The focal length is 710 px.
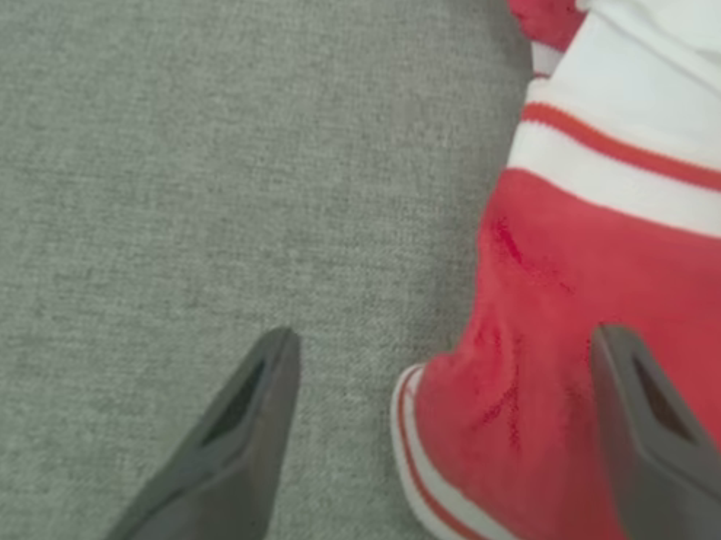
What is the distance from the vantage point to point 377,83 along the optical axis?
0.182m

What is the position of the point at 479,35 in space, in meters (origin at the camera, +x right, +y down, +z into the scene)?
(0.033, -0.064, 0.198)

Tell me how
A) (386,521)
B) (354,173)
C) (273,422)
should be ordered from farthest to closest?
(354,173) > (386,521) > (273,422)

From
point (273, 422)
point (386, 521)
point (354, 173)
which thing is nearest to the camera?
point (273, 422)

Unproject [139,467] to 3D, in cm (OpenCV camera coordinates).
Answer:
(-3.9, 3.5, 12.8)

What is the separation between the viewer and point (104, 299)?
145 mm

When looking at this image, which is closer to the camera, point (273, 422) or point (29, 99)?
point (273, 422)

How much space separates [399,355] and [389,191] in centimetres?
4.1

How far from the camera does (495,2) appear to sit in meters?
0.208

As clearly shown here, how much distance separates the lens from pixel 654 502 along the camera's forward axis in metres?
0.076

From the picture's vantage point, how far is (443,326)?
14.7 cm

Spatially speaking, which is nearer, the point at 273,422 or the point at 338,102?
the point at 273,422

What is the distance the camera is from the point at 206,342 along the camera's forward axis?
141 mm

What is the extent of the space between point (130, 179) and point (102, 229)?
0.014m

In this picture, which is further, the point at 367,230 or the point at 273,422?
the point at 367,230

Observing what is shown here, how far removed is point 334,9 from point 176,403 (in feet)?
0.382

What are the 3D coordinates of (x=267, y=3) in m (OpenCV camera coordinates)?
(-0.024, -0.070, 0.195)

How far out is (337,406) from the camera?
137 millimetres

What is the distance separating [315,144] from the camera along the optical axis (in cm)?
16.9

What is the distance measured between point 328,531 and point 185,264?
0.202ft

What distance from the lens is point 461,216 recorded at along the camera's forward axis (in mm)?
162

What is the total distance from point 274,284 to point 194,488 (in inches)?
2.89

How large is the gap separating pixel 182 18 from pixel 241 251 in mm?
72
